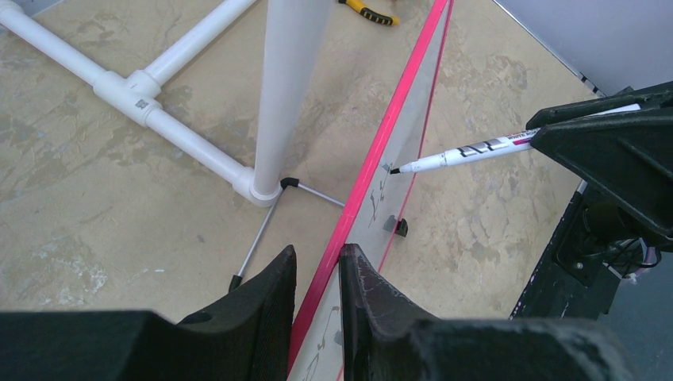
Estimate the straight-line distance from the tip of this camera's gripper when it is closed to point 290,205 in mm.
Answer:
281

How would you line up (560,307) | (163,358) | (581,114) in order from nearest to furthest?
(163,358)
(581,114)
(560,307)

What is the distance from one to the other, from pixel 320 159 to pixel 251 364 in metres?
0.391

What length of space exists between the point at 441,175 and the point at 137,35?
0.445 metres

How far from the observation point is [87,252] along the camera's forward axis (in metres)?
0.357

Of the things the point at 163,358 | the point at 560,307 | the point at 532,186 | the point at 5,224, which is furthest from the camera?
the point at 532,186

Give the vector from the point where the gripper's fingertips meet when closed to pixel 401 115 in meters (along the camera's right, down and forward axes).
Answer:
(0.038, -0.063, 0.023)

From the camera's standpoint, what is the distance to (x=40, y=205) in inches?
14.07

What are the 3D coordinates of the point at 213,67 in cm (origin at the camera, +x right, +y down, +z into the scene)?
(-16.8, -16.6, 44.5)

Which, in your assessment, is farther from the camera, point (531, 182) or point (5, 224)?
point (531, 182)

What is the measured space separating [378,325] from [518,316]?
18.86 inches

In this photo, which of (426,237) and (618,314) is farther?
(618,314)

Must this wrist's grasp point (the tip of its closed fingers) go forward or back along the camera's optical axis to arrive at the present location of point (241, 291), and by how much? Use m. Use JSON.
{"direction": "back", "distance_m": 0.054}

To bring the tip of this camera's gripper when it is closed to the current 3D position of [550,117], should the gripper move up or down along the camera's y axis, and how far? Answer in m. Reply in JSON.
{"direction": "up", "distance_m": 0.064}

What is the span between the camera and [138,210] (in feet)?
1.243

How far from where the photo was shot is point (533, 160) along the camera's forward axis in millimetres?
538

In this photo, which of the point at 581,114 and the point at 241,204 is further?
the point at 241,204

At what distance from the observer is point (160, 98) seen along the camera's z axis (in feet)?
1.368

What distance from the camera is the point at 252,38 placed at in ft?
1.542

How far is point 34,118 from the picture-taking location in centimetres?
37.7

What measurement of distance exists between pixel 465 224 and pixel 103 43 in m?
0.526

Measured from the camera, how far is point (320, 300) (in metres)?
0.133

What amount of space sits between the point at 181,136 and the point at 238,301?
35.0cm

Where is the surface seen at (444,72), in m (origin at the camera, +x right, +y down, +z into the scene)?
(0.164, -0.192, 0.539)

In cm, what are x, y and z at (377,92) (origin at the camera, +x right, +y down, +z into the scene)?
(5.2, -14.7, 49.8)

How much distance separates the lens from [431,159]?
0.674 ft

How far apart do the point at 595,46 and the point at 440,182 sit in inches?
16.85
